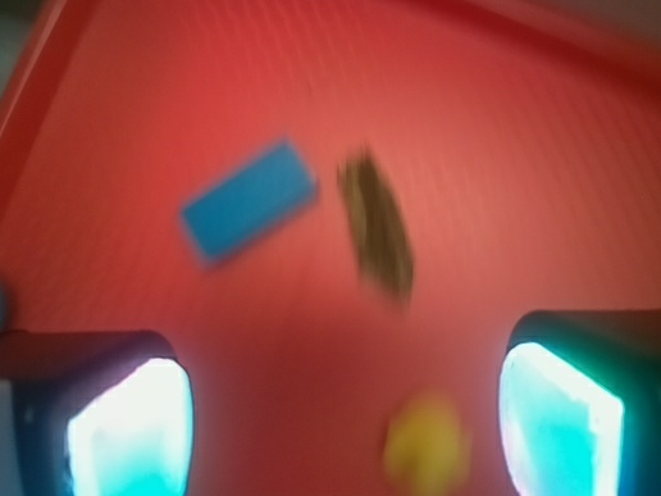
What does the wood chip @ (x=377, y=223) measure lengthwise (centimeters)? About 6.8cm.
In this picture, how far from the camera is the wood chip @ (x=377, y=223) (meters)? About 0.195m.
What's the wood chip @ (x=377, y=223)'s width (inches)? About 1.0in.
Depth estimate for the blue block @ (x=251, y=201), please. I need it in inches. About 7.6in.
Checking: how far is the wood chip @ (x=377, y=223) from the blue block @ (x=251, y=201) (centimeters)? About 5.8cm.
